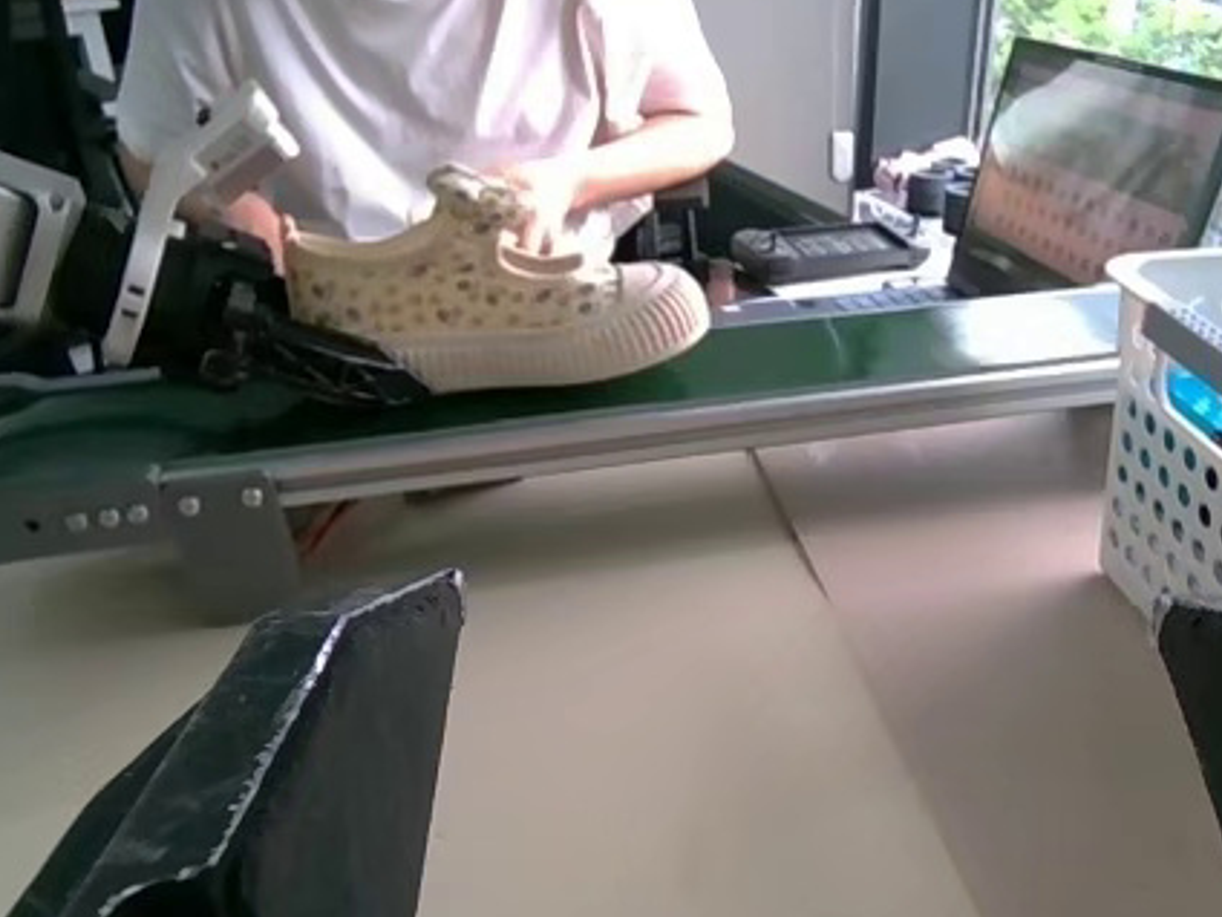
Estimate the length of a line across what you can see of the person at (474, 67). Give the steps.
Actual span ≈ 48.6 cm
Edge pixels: (125, 67), (719, 67)
Apparent span = 719 - 125 = 594 px
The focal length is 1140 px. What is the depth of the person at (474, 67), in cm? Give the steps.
Distance = focal length * actual span / apparent span = 1140 * 48.6 / 594 = 93.3 cm
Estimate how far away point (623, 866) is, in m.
0.320
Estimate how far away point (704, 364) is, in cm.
49.8
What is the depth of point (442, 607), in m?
0.098
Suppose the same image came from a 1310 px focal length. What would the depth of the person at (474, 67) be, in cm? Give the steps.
Distance = focal length * actual span / apparent span = 1310 * 48.6 / 594 = 107.2 cm
